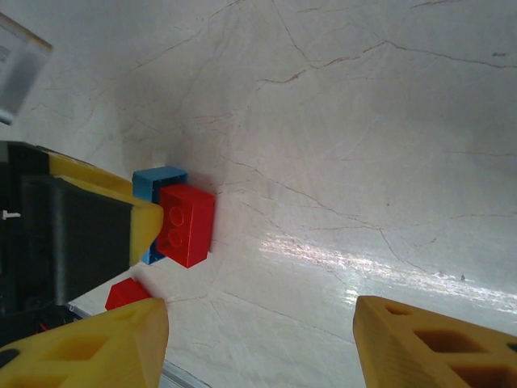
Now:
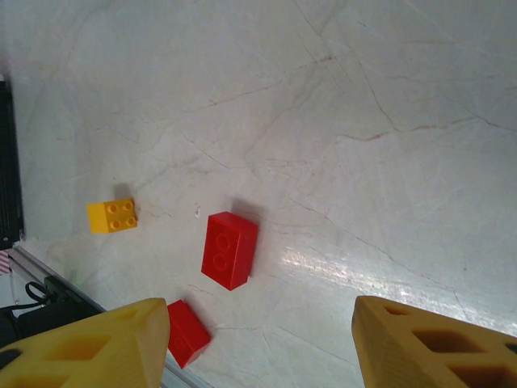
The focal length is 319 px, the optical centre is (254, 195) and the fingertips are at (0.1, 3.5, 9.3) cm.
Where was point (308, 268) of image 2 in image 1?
[244, 226]
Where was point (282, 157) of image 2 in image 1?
[209, 112]
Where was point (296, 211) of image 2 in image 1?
[228, 168]
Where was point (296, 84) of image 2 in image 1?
[215, 32]
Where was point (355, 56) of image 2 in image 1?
out of view
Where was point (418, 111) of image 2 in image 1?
[331, 44]
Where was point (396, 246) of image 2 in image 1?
[323, 190]
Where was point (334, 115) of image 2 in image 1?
[253, 60]
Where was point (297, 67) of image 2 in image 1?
[214, 13]
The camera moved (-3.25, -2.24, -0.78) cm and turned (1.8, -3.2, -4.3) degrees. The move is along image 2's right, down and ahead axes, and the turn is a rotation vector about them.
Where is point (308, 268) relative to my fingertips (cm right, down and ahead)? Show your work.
In image 1: (244, 226)
Lens distortion: small
With the camera's turn undone = (244, 226) rotated by (-1.8, 3.2, 4.3) degrees = (259, 236)
Parallax in x = 259 − 308 = -49 px
Pixels from centre = 259 − 254 = 5 px
Depth = (focal length × move right − pixels from centre × move ahead) / parallax = (319 × (-3.25) − 5 × (-0.78)) / (-49) = (-1036.75 − (-3.9)) / (-49) = -1032.85 / (-49) = 21.1 cm
Right of the camera = (x − centre x) × depth / focal length = (308 − 254) × 21.1 / 319 = 3.6 cm
Down from the camera = (y − centre y) × depth / focal length = (268 − 195) × 21.1 / 319 = 4.8 cm
Offset = (right, down, depth) − fingertips = (3.6, 4.8, 21.1) − (0.1, 3.5, 9.3) = (3.5, 1.3, 11.8) cm
Between the fingers? no
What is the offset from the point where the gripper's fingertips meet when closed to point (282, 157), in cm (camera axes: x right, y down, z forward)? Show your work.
In image 1: (209, 112)
Lens distortion: small
With the camera's turn undone = (209, 112) rotated by (-1.8, 3.2, 4.3) degrees = (233, 121)
Parallax in x = 233 − 282 = -49 px
Pixels from centre = 233 − 254 = -21 px
Depth = (focal length × move right − pixels from centre × move ahead) / parallax = (319 × (-3.25) − (-21) × (-0.78)) / (-49) = (-1036.75 − 16.38) / (-49) = -1053.13 / (-49) = 21.5 cm
Right of the camera = (x − centre x) × depth / focal length = (282 − 254) × 21.5 / 319 = 1.9 cm
Down from the camera = (y − centre y) × depth / focal length = (157 − 195) × 21.5 / 319 = -2.6 cm
Offset = (right, down, depth) − fingertips = (1.9, -2.6, 21.5) − (0.1, 3.5, 9.3) = (1.8, -6.1, 12.2) cm
Between the fingers? no
